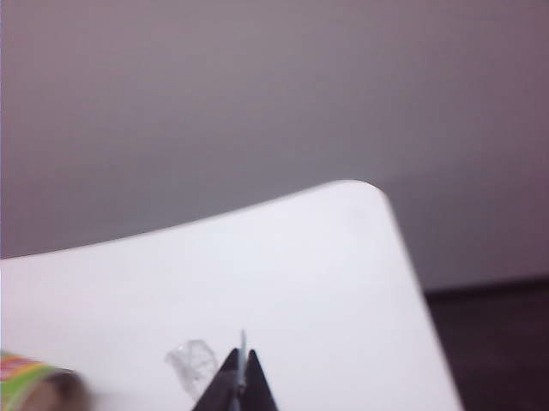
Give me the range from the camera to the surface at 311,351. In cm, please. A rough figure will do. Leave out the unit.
32
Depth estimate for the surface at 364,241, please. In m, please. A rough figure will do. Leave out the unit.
0.40
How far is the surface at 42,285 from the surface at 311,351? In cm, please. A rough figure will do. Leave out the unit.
37
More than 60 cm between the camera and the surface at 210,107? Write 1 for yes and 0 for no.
1
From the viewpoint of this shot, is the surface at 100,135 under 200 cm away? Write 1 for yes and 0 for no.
1
